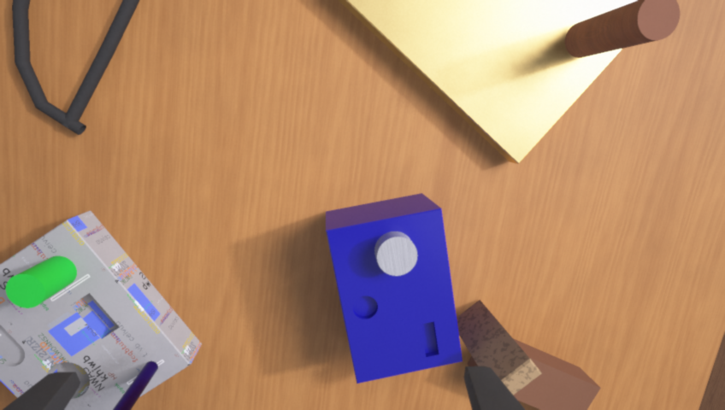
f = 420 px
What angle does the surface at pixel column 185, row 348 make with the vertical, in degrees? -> 0
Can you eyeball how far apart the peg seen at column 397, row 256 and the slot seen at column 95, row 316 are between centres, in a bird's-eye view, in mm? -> 146
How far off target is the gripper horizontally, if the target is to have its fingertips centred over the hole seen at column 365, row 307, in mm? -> 37
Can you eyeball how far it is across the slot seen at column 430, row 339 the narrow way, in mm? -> 6
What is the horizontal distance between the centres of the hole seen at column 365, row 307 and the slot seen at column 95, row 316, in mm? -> 129
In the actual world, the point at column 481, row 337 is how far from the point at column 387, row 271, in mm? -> 70
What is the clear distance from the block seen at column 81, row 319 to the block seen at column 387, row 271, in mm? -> 81
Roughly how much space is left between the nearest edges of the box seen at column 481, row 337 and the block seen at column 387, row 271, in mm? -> 6
